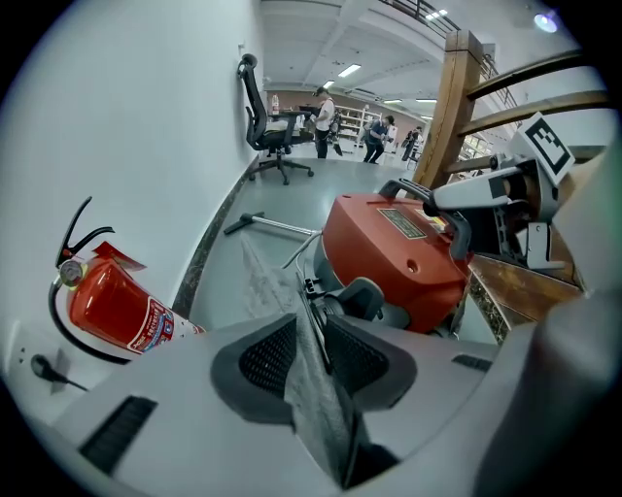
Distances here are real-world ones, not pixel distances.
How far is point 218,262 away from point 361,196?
0.660m

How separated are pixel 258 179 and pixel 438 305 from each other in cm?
164.6

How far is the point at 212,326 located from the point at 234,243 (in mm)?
414

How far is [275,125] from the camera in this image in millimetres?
1019

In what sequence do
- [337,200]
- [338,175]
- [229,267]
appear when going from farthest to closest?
[338,175]
[229,267]
[337,200]

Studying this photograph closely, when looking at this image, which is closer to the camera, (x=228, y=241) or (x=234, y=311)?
(x=234, y=311)

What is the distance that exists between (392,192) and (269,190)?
117.8cm

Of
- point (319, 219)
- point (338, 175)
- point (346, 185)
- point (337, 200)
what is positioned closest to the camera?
point (337, 200)

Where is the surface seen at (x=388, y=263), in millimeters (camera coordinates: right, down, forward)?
(61, 15, 109)

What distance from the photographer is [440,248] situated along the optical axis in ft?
0.435

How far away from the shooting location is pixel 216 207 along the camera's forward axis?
74.3 centimetres

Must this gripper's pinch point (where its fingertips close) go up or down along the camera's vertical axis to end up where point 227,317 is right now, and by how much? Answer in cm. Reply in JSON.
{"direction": "down", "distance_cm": 19.9}

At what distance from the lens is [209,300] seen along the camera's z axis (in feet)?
1.545

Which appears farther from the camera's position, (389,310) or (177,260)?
(177,260)

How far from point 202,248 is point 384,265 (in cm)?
72.1

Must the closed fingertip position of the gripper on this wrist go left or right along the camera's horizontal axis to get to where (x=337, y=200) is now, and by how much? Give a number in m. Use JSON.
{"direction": "right", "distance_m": 0.024}

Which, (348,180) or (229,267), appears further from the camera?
(348,180)

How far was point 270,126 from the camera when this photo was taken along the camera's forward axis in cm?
100.4

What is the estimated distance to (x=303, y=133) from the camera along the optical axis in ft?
3.672

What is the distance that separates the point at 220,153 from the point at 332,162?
1.889 m

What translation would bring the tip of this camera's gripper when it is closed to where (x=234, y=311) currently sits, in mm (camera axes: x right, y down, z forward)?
(-280, 180, 350)

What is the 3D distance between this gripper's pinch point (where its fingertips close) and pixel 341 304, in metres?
0.027

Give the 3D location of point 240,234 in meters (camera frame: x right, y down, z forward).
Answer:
(-0.383, -0.059, 0.747)

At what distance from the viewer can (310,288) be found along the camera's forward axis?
197 mm

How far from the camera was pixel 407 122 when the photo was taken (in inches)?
136.73

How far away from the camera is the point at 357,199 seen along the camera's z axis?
180 mm

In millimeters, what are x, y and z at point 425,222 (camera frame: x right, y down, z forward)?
(157, -31, 172)
